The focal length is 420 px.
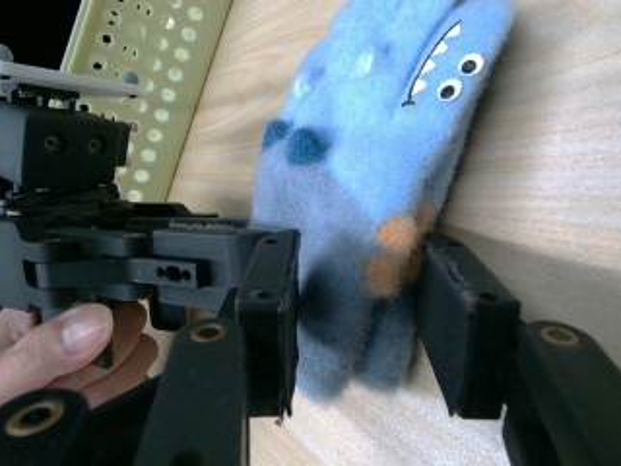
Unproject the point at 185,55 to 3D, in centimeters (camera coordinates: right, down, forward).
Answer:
(-8.9, -12.7, 30.2)

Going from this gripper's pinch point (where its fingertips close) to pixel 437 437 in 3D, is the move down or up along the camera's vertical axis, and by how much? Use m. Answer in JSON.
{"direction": "down", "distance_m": 0.042}

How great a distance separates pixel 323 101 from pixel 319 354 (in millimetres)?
65

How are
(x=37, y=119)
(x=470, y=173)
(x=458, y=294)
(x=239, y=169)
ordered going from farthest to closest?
1. (x=239, y=169)
2. (x=37, y=119)
3. (x=470, y=173)
4. (x=458, y=294)

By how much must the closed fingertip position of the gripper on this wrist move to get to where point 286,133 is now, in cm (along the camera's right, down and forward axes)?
(-1.8, -3.7, 1.7)

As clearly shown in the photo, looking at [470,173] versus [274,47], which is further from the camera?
[274,47]

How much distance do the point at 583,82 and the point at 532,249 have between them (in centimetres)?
3.8

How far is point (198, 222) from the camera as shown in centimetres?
16.8

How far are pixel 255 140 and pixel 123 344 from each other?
0.378ft

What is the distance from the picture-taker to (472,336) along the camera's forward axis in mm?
64

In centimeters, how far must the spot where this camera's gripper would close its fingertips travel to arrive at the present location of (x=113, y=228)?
10.9

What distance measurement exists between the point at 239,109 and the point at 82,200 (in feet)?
0.340

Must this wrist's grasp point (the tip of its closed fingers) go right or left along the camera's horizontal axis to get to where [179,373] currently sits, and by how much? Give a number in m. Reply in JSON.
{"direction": "left", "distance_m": 0.028}

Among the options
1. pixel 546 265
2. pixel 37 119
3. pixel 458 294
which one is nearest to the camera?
pixel 458 294

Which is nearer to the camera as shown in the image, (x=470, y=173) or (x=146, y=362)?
(x=470, y=173)

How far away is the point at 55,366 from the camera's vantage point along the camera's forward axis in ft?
0.467

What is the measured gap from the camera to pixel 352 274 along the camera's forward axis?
90 millimetres

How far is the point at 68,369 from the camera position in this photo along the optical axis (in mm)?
146

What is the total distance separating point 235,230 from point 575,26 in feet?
0.320

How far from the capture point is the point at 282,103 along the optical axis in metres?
0.205

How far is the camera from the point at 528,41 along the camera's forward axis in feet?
0.343

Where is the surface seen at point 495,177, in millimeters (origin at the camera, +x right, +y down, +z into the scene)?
(46, -14, 103)

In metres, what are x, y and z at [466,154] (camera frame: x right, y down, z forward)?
(0.042, -0.021, 0.112)

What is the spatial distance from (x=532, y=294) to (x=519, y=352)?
3.4 centimetres

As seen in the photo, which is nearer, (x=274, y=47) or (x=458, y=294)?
(x=458, y=294)

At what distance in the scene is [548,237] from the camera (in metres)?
0.089

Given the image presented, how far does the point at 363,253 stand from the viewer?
3.48 inches
